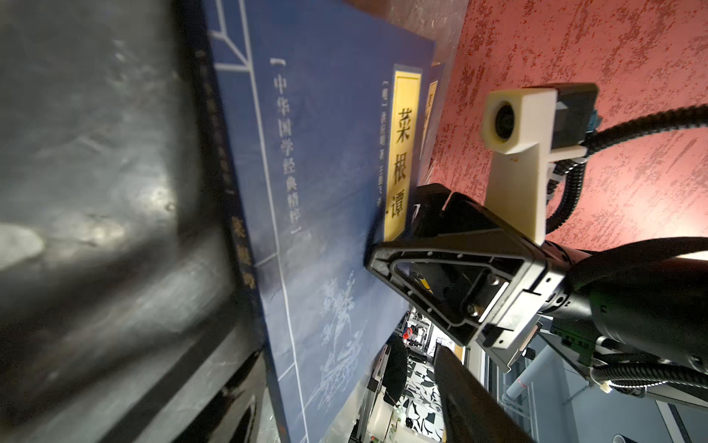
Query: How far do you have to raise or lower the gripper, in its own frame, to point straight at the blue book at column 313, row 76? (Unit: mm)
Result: For the arm to point straight at the blue book at column 313, row 76, its up/down shift in the gripper's frame is 90 mm up.
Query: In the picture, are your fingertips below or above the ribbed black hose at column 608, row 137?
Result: The fingertips appear below the ribbed black hose at column 608, row 137 in the picture.
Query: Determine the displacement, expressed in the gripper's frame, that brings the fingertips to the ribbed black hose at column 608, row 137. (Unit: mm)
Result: The gripper should go 149 mm right, 63 mm up and 84 mm forward.
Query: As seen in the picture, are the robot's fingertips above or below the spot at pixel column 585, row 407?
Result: The robot's fingertips appear above the spot at pixel column 585, row 407 in the picture.
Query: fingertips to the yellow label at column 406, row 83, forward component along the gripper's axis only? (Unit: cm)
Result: Approximately 8.1 cm.
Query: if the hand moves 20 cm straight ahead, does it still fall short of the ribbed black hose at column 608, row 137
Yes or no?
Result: no
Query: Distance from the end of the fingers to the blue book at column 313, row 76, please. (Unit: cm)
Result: Something like 9.3 cm.
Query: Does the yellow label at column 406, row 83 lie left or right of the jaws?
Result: Right.
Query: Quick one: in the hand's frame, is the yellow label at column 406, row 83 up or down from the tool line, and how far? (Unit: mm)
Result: The up/down move of the end effector in its own frame that lines it up with the yellow label at column 406, row 83 is 89 mm up.
